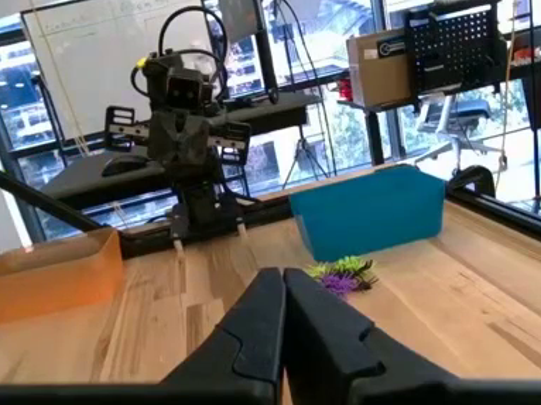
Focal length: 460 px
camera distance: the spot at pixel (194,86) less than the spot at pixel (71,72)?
Yep
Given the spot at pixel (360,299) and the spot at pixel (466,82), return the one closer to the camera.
The spot at pixel (360,299)
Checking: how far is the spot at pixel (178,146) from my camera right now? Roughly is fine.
0.54 meters
